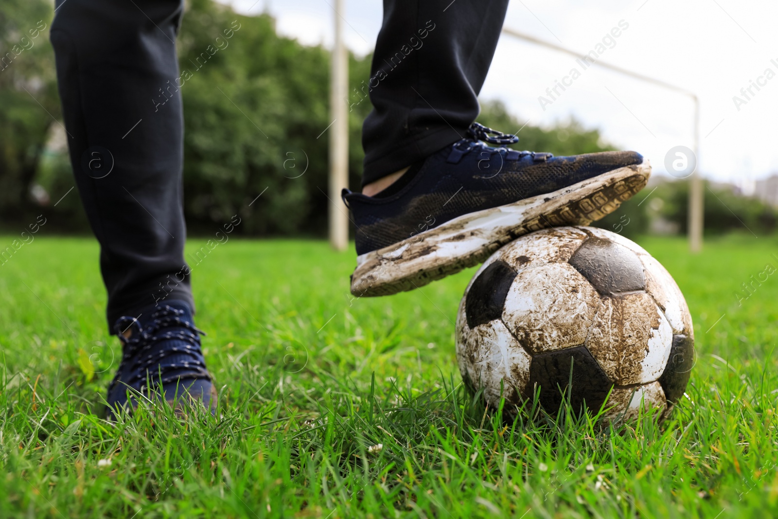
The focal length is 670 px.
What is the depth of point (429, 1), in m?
0.598
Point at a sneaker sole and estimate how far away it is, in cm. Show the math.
Pixel: (491, 233)
Edges: (351, 285), (649, 172)
Span in the image = √((649 − 351)² + (285 − 172)²) = 319 px
Physical span ≈ 30.9 cm
Depth = focal length × physical span / span in the image = 670 × 30.9 / 319 = 64.9 cm
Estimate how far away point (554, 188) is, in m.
0.621
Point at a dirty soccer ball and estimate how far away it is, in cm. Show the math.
Pixel: (575, 324)
Edges: (458, 313), (692, 338)
Span in the image = √((692 − 458)² + (338 − 313)²) = 235 px
Physical span ≈ 20.4 cm
Depth = focal length × physical span / span in the image = 670 × 20.4 / 235 = 58.2 cm
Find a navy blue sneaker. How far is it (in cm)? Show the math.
Pixel: (478, 207)
Edges: (356, 244), (645, 160)
Span in the image = √((645 − 356)² + (244 − 160)²) = 301 px
Physical span ≈ 29.4 cm
Depth = focal length × physical span / span in the image = 670 × 29.4 / 301 = 65.4 cm
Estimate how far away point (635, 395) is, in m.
0.569
